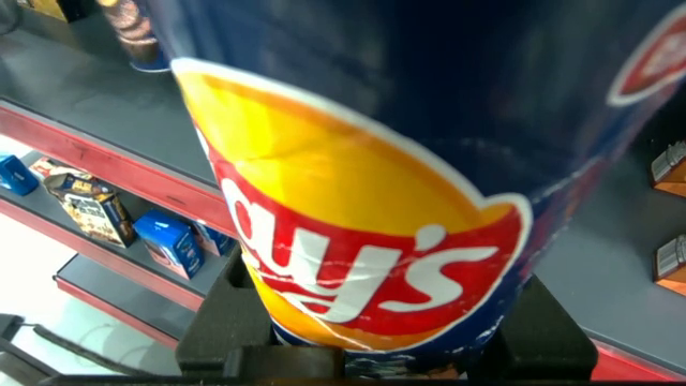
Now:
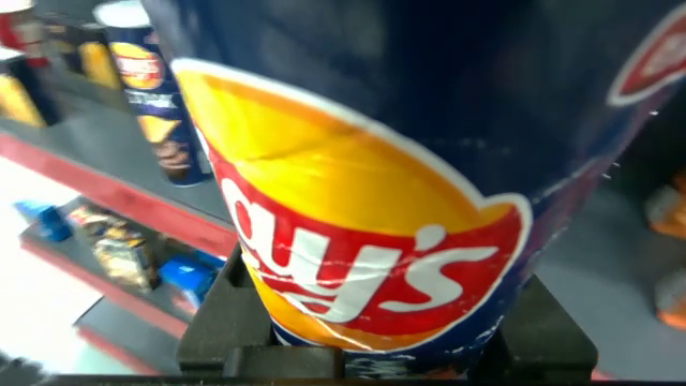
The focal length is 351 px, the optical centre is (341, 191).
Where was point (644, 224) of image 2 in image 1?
[649, 185]
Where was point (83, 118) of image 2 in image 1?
[25, 55]
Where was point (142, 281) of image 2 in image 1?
[116, 236]
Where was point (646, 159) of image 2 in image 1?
[660, 114]
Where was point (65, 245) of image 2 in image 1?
[30, 199]
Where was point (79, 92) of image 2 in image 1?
[19, 23]
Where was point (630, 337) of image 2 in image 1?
[628, 304]
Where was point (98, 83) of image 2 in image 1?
[43, 12]
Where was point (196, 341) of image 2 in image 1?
on the gripper
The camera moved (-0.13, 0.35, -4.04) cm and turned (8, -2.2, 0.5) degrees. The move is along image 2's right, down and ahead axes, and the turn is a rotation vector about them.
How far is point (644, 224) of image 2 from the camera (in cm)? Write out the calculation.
In image 1: (649, 185)
Lens distortion: small
With the camera's turn undone = (649, 185) rotated by (-8, 2.2, -0.5) degrees = (676, 232)
Disparity in x = 676 - 644 = 32 px
Pixels from centre = 676 - 341 = 335 px
Depth = (focal length * move right - pixels from centre * move ahead) / disparity = (351 * (-0.13) - 335 * (-4.04)) / 32 = (-45.63 - (-1353.4)) / 32 = 1307.77 / 32 = 40.9 cm
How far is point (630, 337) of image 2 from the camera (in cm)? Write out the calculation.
In image 1: (628, 304)
Lens distortion: small
With the camera's turn undone = (628, 304) rotated by (-8, 2.2, -0.5) degrees = (670, 363)
Disparity in x = 670 - 630 = 40 px
Pixels from centre = 670 - 341 = 329 px
Depth = (focal length * move right - pixels from centre * move ahead) / disparity = (351 * (-0.13) - 329 * (-4.04)) / 40 = (-45.63 - (-1329.16)) / 40 = 1283.53 / 40 = 32.1 cm
